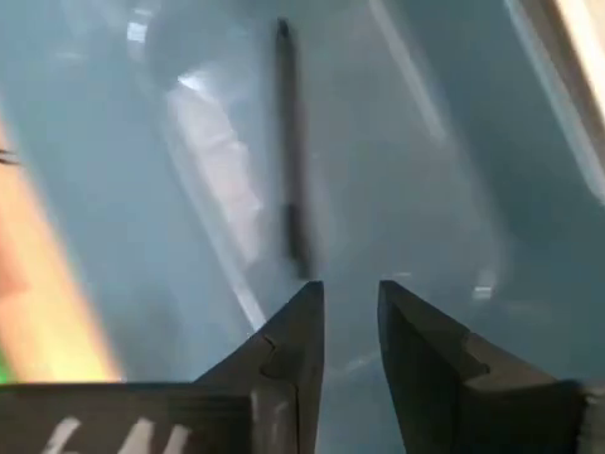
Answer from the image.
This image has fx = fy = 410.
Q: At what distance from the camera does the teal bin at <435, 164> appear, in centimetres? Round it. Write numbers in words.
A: twenty-four centimetres
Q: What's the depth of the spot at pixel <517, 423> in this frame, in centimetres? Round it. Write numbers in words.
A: four centimetres
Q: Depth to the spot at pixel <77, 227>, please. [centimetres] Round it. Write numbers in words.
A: twenty-three centimetres
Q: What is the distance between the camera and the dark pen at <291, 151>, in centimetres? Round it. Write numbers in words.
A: twenty-four centimetres
